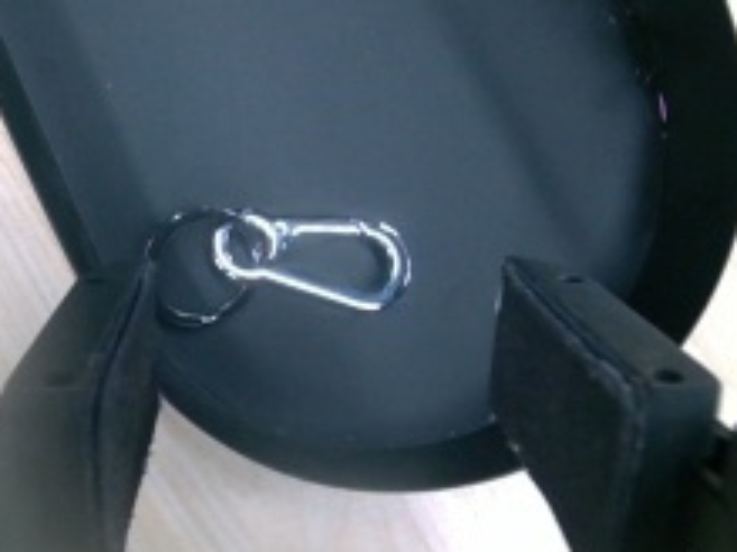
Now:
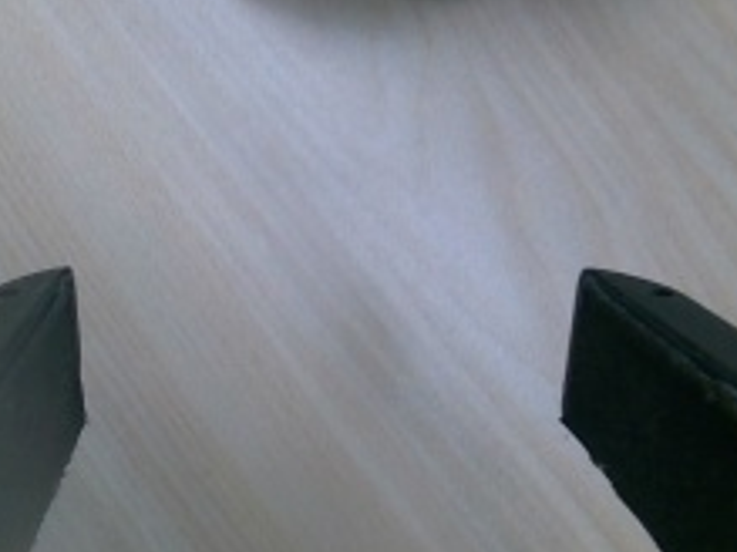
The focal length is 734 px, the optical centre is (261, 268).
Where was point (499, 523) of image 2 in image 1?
out of view
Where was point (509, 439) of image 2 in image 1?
out of view
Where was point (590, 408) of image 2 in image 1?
on the gripper
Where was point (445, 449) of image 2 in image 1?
out of view
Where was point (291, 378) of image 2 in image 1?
out of view
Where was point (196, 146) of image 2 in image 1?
out of view
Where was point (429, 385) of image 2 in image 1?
out of view
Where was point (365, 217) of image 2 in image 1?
out of view
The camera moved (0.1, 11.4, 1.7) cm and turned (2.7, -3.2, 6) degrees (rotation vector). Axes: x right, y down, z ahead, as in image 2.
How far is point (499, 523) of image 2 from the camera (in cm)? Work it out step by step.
In image 1: out of view, so can't triangulate
Depth by eye ≈ 16.8 cm
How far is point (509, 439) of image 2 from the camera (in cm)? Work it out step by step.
In image 1: out of view, so can't triangulate
Depth by eye ≈ 16.8 cm
